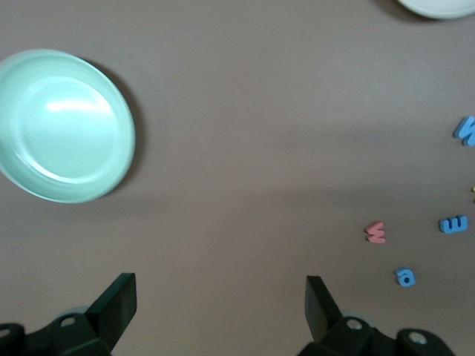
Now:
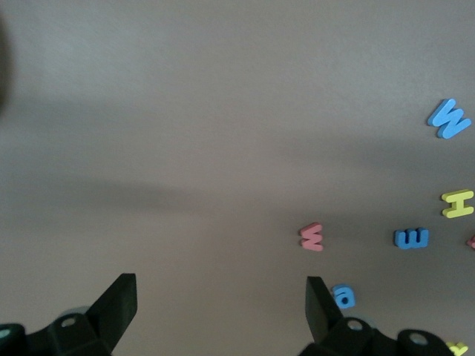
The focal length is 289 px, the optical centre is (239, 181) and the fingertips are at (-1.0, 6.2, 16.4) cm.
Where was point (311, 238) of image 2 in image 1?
[375, 233]
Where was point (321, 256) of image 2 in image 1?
[385, 246]
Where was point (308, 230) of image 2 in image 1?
[372, 227]
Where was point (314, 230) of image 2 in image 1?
[377, 227]
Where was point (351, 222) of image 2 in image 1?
[404, 217]
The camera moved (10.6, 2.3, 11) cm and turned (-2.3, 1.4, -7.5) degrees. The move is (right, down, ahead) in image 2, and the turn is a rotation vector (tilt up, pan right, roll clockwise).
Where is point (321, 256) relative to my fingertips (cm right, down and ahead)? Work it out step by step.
Same point in image 1: (385, 246)
Lens distortion: small
Without the rotation = (385, 246) rotated by (2.3, -1.4, 7.5) degrees = (366, 251)
Disparity in x = 366 - 321 = 45 px
Pixels from centre = 366 - 239 = 127 px
Depth = (focal length · move right - pixels from centre · move ahead) / disparity = (289 · 10.6 - 127 · 11) / 45 = (3063.4 - 1397) / 45 = 1666.4 / 45 = 37.0 cm
Right of the camera = (x - centre x) · depth / focal length = (321 - 239) · 37.0 / 289 = 10.5 cm
Down from the camera = (y - centre y) · depth / focal length = (256 - 181) · 37.0 / 289 = 9.6 cm
Offset = (right, down, depth) - fingertips = (10.5, 9.6, 37.0) - (-1.0, 6.2, 16.4) = (11.5, 3.4, 20.6) cm
Between the fingers? no
